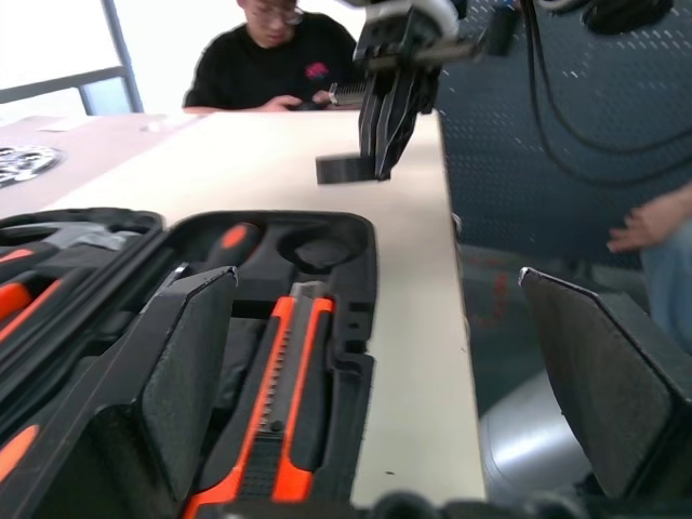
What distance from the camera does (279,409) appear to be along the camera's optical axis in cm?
16.5

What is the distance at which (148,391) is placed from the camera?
0.060 metres

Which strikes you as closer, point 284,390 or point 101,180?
point 284,390

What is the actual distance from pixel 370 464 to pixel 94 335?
0.464 ft

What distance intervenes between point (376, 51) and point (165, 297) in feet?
0.756

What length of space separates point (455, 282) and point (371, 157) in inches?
3.87

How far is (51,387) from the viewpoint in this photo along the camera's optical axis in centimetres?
17.6

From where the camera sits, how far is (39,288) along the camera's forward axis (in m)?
0.243

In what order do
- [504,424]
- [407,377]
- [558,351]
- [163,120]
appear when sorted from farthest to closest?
[163,120] → [504,424] → [407,377] → [558,351]

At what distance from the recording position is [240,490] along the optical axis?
5.52 inches

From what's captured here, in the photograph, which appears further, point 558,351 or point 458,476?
point 458,476

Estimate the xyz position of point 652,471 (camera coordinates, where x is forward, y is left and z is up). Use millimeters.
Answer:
(63, -46, -31)

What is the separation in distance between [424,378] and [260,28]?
3.601ft

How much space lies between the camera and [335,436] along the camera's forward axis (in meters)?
0.149

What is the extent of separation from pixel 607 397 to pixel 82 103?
147.0 centimetres

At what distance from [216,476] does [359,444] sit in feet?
0.163

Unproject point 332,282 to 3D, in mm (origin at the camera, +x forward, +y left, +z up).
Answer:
(235, 7, -11)

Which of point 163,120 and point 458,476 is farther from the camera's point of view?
point 163,120

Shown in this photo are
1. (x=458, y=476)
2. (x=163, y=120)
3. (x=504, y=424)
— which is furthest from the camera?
(x=163, y=120)

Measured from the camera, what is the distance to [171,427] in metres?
0.066

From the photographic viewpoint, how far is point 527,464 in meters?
0.356

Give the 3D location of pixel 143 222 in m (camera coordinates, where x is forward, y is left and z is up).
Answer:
(0.311, 0.146, 0.029)

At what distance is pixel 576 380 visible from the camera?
0.263 ft
